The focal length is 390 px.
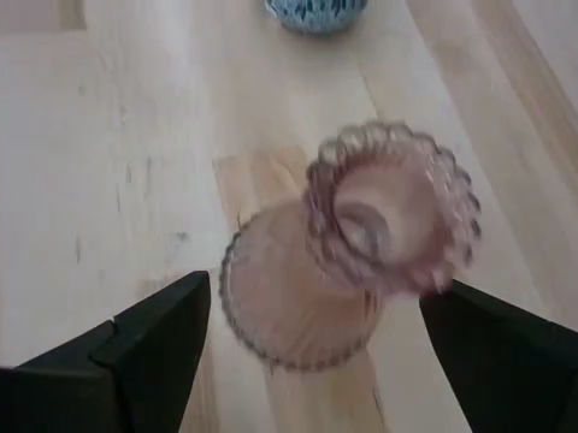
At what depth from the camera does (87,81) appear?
0.582 ft

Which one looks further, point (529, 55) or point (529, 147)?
point (529, 55)

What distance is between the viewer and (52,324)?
142 mm

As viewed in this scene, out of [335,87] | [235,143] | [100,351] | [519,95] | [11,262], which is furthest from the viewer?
[519,95]

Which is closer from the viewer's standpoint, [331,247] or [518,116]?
[331,247]

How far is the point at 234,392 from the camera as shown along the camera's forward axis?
0.477ft

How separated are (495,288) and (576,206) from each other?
7.1cm

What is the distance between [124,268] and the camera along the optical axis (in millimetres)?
153

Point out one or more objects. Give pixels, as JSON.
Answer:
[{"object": "pink ribbed glass holder", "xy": [346, 260]}]

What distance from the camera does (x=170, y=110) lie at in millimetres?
180

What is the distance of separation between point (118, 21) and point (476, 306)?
0.202 meters

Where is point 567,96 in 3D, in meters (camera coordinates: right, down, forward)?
(0.164, -0.070, 0.230)

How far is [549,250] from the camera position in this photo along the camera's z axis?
0.193 metres

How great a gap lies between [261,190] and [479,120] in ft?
0.418

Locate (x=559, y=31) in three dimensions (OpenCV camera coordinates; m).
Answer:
(0.171, -0.117, 0.248)

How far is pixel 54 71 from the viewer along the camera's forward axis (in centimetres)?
17.6

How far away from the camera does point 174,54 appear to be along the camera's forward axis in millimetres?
191

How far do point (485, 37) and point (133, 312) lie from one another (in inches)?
9.86
